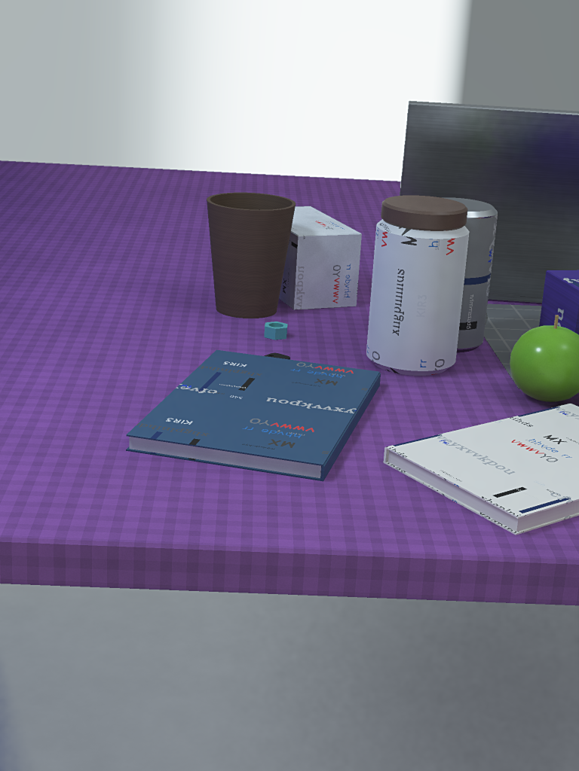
distance between the surface at (x=505, y=288) and the nut @ (x=275, y=330)	27.3 centimeters
closer to viewer the book @ (x=503, y=467) vs the surface at (x=365, y=273)	The book @ (x=503, y=467)
est. distance the surface at (x=365, y=273) to the book @ (x=503, y=467)	53.4 centimeters
the nut @ (x=275, y=330) camera depth	106.7 centimeters
depth to the surface at (x=213, y=378)	93.4 centimeters
nearer of the surface at (x=505, y=288) and the surface at (x=258, y=446)	The surface at (x=258, y=446)
lens-to-cup @ (x=249, y=251) distance	109.7 centimeters
